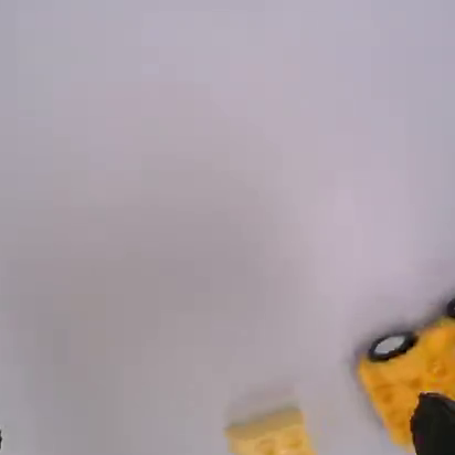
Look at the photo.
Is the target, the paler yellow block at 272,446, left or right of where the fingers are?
right
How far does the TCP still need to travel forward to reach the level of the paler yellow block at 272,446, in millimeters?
102
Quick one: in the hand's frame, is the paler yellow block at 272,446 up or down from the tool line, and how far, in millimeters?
down: 127
